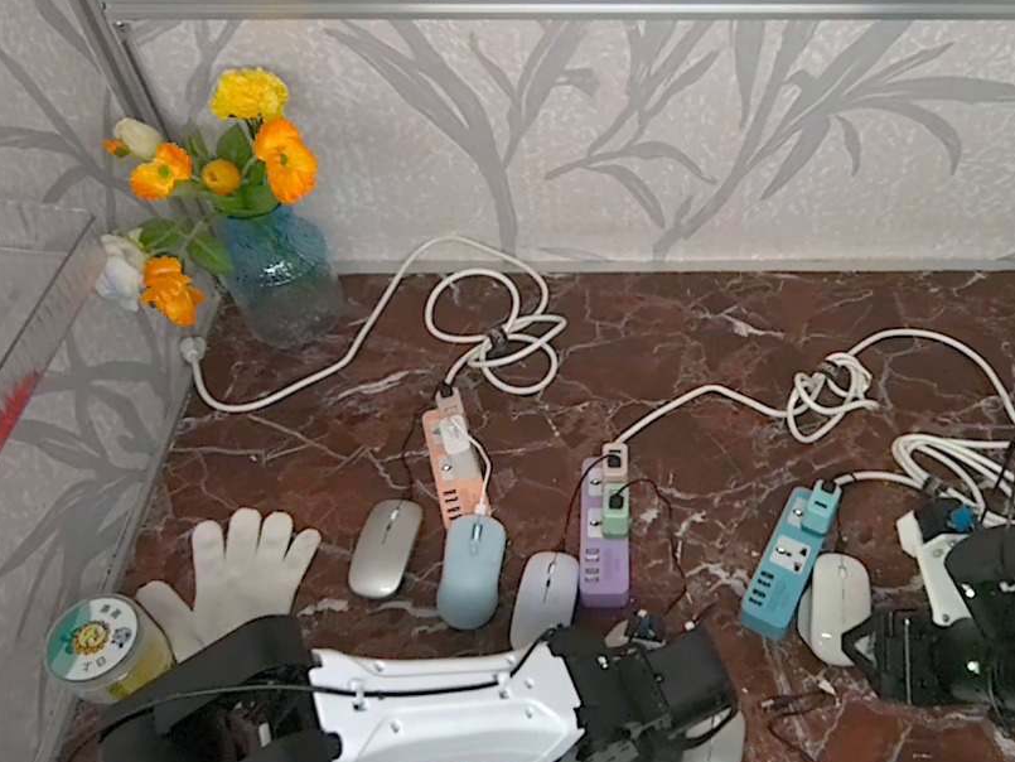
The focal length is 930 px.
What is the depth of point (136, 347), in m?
1.091
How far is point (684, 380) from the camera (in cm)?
112.0
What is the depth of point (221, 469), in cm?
104.0
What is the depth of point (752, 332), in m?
1.165
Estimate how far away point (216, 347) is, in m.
1.156
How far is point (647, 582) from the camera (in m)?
0.951
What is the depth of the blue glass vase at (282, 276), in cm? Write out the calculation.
Edges: (231, 284), (333, 267)
Physical size ≈ 11.5 cm
Size in pixels = √((333 - 231)² + (284 - 267)²) = 103 px
Depth = focal length × physical size / size in pixels = 930 × 11.5 / 103 = 103.8 cm
